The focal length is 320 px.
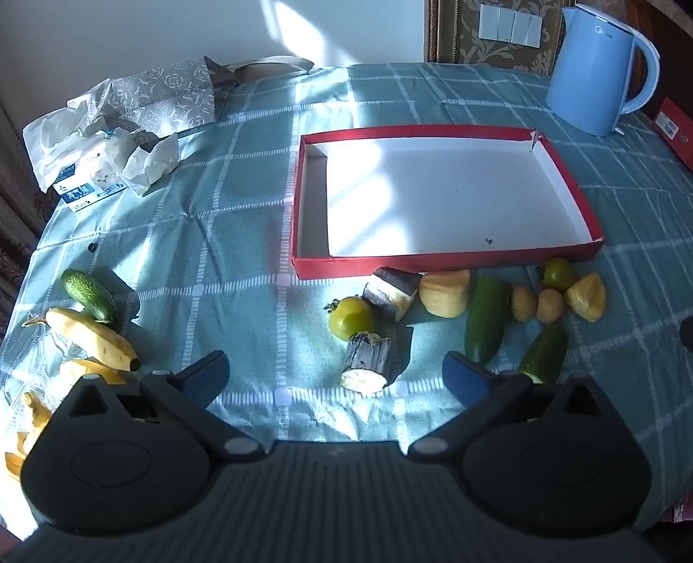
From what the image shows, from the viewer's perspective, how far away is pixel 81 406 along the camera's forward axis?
0.066 meters

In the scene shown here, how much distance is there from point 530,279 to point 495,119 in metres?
0.291

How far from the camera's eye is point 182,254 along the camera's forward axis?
1.055 ft

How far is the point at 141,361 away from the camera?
0.258m

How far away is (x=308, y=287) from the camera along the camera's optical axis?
0.939ft

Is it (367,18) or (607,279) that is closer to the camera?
(607,279)

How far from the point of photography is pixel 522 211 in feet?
1.015

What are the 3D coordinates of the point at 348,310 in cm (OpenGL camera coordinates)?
(0.9, -2.7, -24.0)

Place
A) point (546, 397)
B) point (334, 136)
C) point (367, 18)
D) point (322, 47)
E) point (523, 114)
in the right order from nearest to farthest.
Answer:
point (546, 397) < point (334, 136) < point (523, 114) < point (367, 18) < point (322, 47)

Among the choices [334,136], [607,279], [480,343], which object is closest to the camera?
[480,343]

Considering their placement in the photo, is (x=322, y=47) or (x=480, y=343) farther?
(x=322, y=47)

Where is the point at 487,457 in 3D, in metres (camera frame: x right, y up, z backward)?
(0.031, -0.037, -0.052)

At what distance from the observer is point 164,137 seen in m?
0.451

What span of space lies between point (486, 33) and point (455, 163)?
48.5 cm

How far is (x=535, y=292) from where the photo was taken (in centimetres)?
26.2

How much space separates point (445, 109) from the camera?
0.435 meters

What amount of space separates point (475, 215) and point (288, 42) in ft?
2.086

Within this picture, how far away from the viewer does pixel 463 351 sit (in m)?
0.242

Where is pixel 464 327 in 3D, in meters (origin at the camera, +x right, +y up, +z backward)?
(0.107, -0.044, -0.253)

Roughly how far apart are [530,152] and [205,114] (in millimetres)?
491

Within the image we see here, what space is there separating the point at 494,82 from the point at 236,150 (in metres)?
0.504

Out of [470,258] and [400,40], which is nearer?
[470,258]

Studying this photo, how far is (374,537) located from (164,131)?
0.576m
